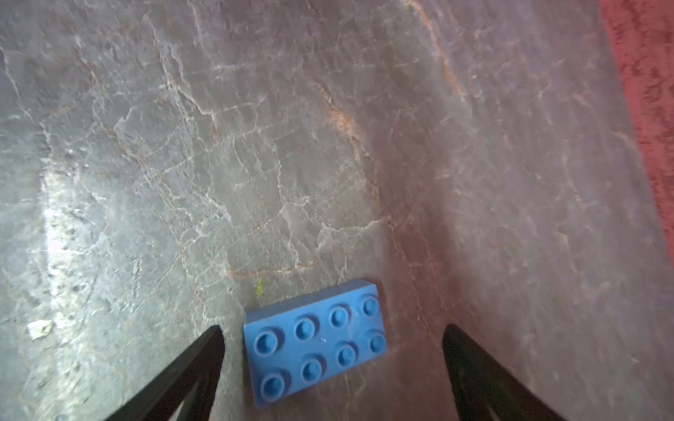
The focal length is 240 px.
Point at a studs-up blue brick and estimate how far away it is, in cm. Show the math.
Position in the image: (310, 336)
Endpoints: (248, 361), (382, 320)
Span in the image = √((382 - 248)² + (361 - 320)²) = 140 px
Physical span ≈ 6.4 cm
Depth = focal length × physical span / span in the image = 240 × 6.4 / 140 = 11.0 cm
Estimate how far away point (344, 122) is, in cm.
14.6
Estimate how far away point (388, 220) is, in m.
0.147
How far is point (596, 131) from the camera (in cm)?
23.4
